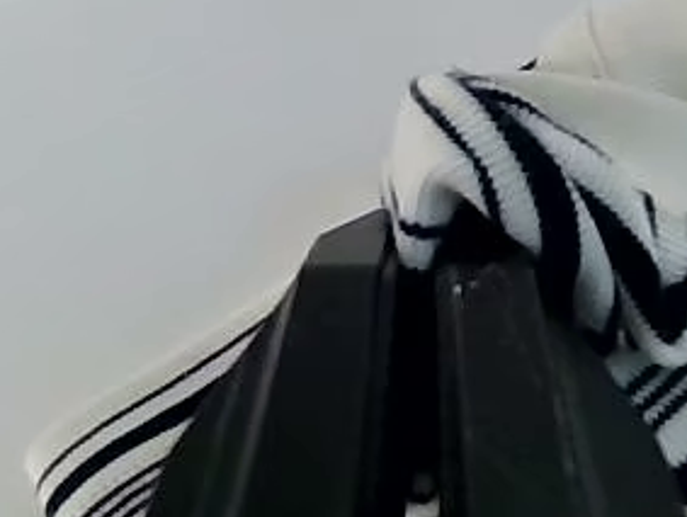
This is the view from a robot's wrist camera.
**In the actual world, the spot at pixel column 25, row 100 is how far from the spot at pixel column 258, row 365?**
161 mm

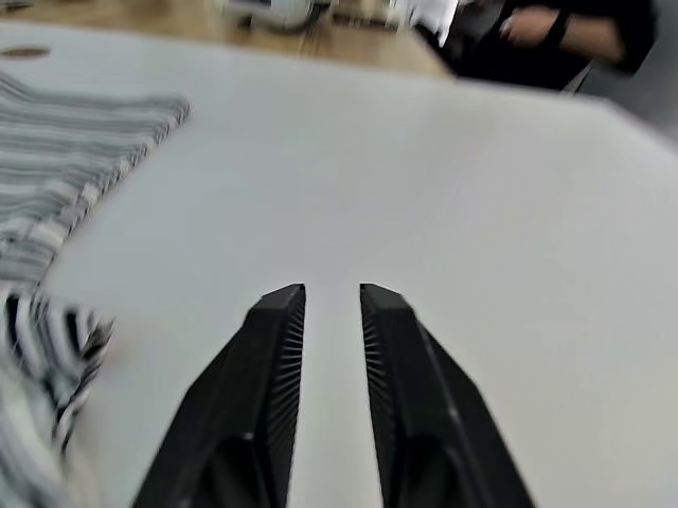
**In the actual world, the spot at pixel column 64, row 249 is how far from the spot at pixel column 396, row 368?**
185 mm

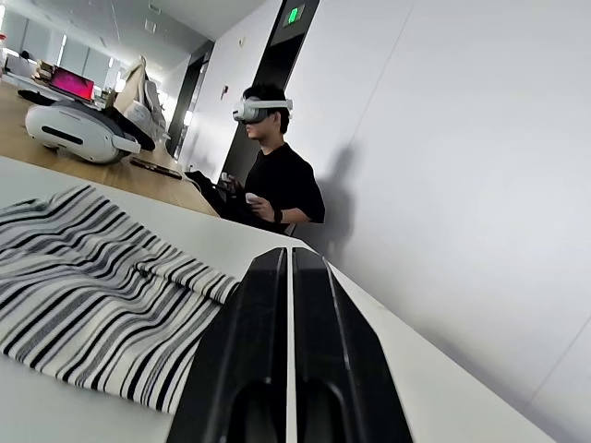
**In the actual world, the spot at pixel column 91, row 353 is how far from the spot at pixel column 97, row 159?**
608 mm

